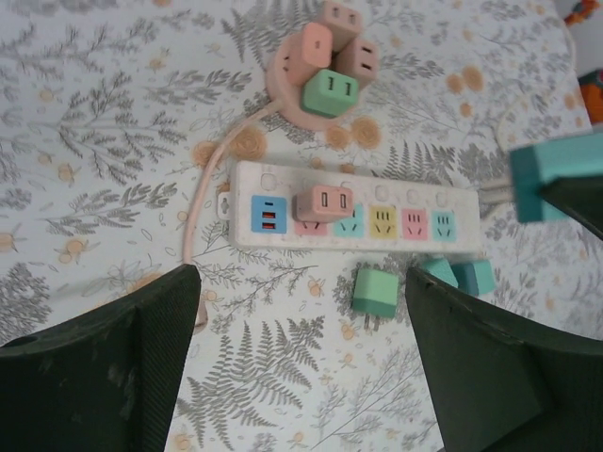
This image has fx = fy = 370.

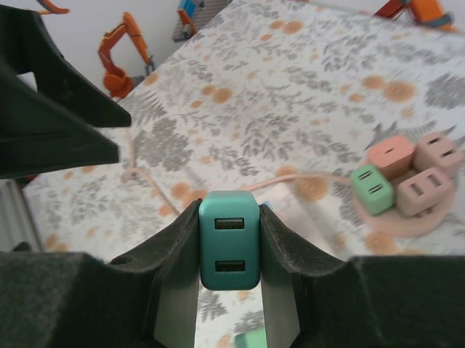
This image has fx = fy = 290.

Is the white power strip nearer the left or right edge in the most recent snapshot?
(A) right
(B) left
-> B
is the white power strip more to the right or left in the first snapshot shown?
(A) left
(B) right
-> B
